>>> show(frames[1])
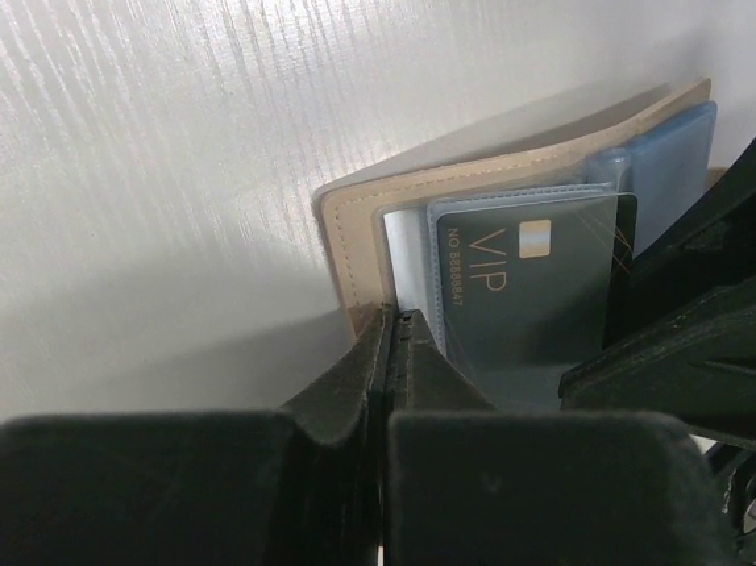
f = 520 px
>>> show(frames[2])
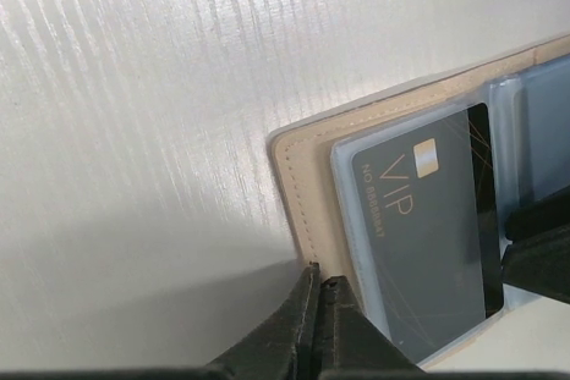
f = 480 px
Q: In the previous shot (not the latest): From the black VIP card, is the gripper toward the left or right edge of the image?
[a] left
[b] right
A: a
